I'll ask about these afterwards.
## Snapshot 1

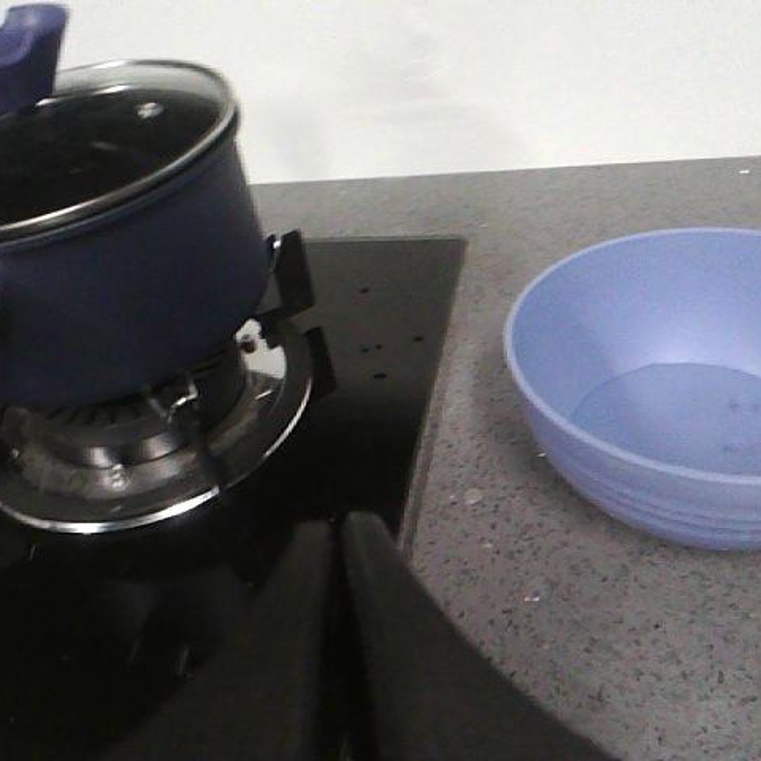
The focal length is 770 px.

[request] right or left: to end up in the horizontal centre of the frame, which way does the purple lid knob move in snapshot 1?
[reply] right
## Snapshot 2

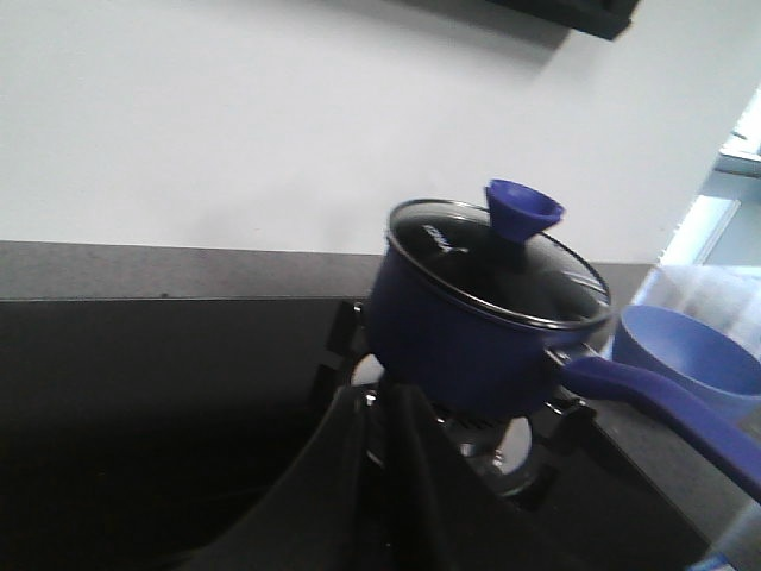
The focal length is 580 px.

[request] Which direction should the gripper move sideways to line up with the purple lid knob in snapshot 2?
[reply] right
